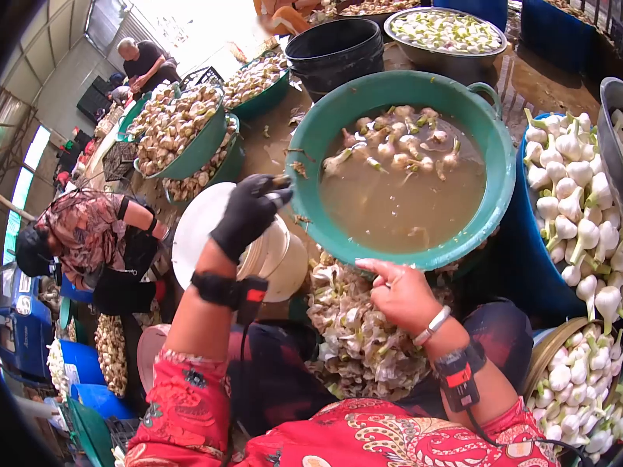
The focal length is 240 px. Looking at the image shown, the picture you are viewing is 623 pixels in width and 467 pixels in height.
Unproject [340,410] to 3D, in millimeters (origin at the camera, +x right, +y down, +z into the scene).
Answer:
(39, 295, 316)

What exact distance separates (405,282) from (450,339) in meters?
0.089

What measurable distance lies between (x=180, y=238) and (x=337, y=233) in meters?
0.457

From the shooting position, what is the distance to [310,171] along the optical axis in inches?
23.14

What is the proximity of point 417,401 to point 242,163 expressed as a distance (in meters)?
1.183

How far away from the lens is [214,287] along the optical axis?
10.54 inches

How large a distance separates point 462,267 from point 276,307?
64.1 cm

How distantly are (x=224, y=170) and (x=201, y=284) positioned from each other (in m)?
0.844

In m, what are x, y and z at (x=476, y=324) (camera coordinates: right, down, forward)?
(0.238, 0.138, 0.272)

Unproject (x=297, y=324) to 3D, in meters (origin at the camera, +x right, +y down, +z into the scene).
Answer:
(-0.042, 0.244, 0.609)

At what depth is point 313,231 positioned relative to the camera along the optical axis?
1.629ft

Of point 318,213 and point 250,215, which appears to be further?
point 318,213

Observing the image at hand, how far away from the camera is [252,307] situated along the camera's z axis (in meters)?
0.306

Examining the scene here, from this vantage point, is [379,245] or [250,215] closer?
[250,215]

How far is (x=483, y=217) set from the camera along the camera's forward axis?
0.374 m

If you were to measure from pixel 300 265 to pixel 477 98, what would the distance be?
735mm

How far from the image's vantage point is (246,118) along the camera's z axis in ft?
3.979

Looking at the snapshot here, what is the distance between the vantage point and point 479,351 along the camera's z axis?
0.198m

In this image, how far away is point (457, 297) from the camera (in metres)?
0.614

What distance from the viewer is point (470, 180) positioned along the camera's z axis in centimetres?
45.7
